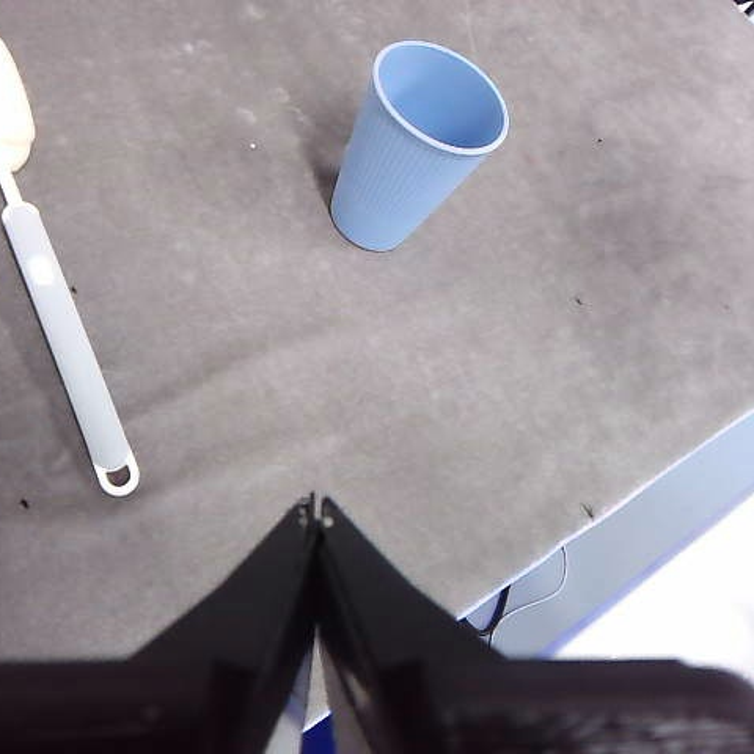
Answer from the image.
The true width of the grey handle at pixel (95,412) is 1.9 centimetres.
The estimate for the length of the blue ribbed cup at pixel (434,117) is 11.6 centimetres.
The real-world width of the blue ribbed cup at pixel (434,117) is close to 7.0 centimetres.
